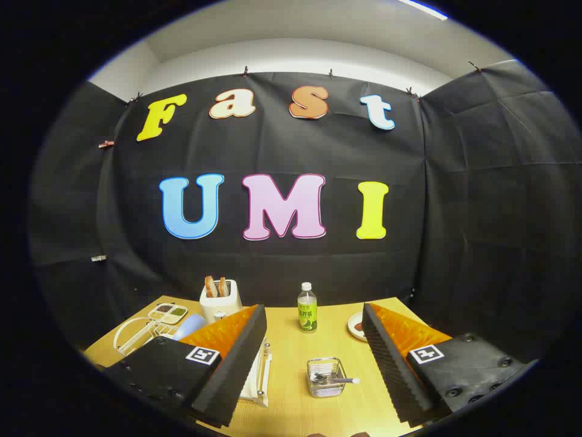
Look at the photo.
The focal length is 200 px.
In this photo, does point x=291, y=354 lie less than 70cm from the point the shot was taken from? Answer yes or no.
yes
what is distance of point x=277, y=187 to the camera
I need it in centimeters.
82.9cm
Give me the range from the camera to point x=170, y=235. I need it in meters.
0.795m
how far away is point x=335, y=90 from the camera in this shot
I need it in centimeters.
85.2cm
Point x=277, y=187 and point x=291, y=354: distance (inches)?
28.0in
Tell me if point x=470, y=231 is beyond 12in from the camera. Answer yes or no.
yes
